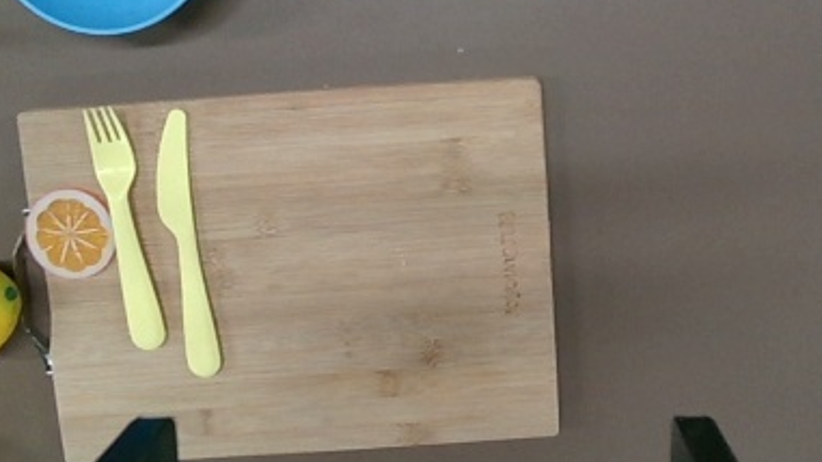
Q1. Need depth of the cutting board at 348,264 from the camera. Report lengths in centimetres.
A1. ~53.6 centimetres

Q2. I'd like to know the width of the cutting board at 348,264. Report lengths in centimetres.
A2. ~32.3 centimetres

